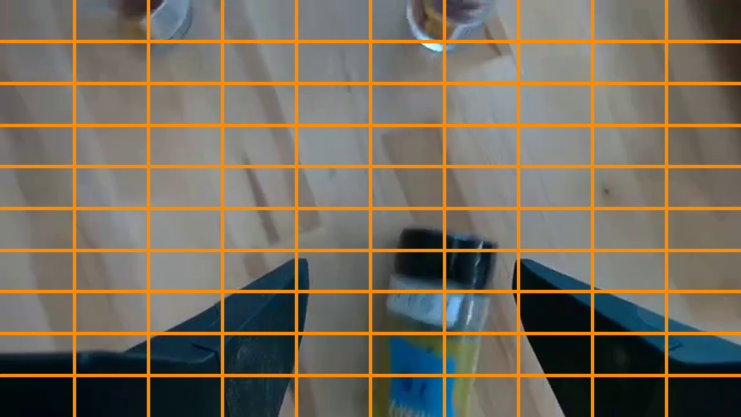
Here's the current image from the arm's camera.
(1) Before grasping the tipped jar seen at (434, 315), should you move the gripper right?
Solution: Yes.
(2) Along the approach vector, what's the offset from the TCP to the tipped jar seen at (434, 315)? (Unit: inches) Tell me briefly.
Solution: Estimated 1.1 in.
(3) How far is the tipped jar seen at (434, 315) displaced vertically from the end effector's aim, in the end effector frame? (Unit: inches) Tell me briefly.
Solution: Shift 1.4 in down to line up.
